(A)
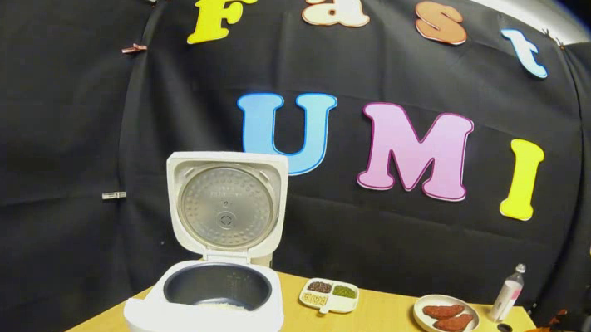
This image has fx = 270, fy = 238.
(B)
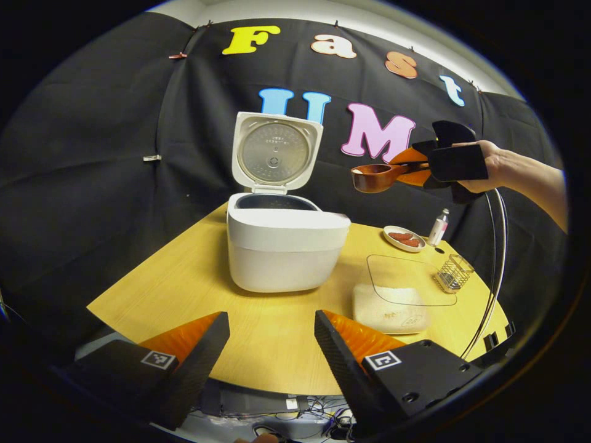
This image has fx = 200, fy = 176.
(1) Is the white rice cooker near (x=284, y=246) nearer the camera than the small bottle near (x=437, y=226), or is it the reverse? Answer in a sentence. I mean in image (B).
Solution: It looks like the white rice cooker is nearer.
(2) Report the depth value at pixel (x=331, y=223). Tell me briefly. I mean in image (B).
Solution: Roughly 34.1 cm.
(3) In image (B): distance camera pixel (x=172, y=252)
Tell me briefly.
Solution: 44.0 cm from the camera.
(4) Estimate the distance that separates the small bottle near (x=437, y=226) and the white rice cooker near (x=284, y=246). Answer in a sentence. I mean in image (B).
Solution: They're about 80.0 cm apart.
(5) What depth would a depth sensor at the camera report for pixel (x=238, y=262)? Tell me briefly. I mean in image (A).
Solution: 52.0 cm from the camera.
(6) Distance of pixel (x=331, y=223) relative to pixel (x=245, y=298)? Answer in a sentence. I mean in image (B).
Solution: I get 23.6 cm.
